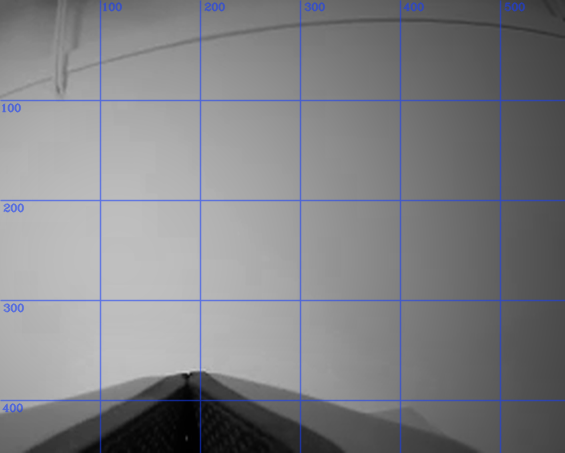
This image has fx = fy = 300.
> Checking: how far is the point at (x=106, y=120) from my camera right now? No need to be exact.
The camera is 915 mm from the point at (x=106, y=120).
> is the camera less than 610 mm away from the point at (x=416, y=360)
no
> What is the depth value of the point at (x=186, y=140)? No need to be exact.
The point at (x=186, y=140) sits about 918 mm away.
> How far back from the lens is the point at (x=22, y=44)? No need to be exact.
Roughly 964 mm.
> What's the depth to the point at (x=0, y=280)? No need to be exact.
The point at (x=0, y=280) sits about 759 mm away.
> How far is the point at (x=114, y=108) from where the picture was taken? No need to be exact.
About 926 mm.
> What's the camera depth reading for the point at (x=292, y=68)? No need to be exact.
The camera is 997 mm from the point at (x=292, y=68).
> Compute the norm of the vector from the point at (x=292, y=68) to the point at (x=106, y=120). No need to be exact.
roughly 680 mm
